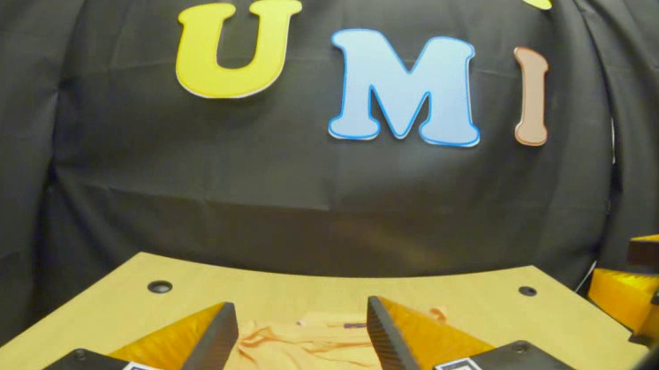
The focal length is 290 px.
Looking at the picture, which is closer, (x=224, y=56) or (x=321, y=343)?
(x=321, y=343)

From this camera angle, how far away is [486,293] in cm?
57.1

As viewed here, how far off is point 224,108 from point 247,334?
0.569 m

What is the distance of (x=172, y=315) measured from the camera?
43.2 cm

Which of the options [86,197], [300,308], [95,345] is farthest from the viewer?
[86,197]

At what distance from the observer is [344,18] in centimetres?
59.0

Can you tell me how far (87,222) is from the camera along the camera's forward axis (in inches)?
25.65

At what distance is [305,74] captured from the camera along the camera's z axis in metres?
0.620

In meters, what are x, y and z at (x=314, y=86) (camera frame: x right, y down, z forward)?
(-0.031, -0.261, 0.626)

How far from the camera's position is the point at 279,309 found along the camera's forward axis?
1.696 feet

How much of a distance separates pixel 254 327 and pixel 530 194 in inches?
30.42

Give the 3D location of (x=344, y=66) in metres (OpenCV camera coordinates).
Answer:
(0.042, -0.317, 0.616)

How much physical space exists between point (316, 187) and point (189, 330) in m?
0.561

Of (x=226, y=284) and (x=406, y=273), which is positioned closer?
(x=226, y=284)

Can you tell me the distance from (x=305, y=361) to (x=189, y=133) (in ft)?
2.049

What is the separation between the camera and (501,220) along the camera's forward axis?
0.665 metres

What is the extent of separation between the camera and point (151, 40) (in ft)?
1.932
